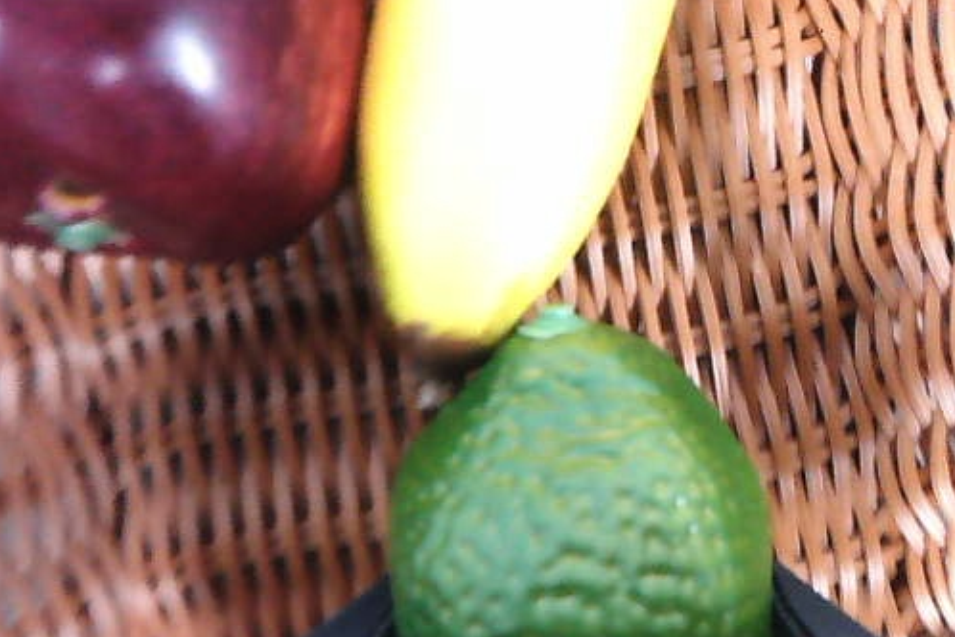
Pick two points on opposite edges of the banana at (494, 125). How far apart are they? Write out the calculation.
True span ≈ 3.7 cm
Edges: (364, 97), (628, 154)
Span in the image = √((628 - 364)² + (154 - 97)²) = 270 px
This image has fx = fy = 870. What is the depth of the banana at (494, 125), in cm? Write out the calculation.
Distance from the camera = focal length × true span / span in the image = 870 × 3.7 / 270 = 11.9 cm
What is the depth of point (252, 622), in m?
0.154
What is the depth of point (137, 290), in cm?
15.0
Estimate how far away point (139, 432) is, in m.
0.151
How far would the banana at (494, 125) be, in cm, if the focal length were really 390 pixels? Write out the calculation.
Distance from the camera = focal length × true span / span in the image = 390 × 3.7 / 270 = 5.3 cm
